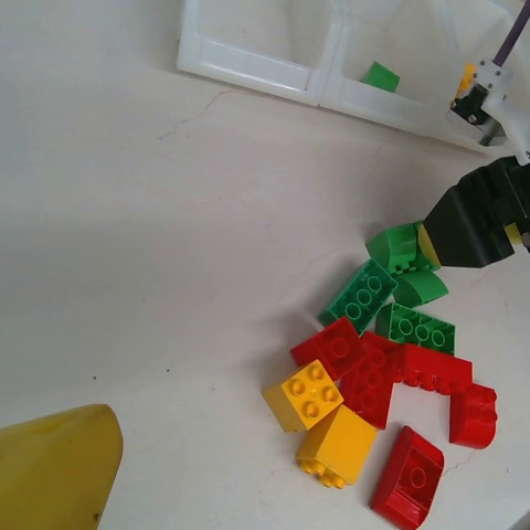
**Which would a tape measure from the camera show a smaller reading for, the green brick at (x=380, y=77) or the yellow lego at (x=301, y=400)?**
The yellow lego

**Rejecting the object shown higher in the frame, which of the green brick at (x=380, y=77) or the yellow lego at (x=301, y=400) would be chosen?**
The yellow lego

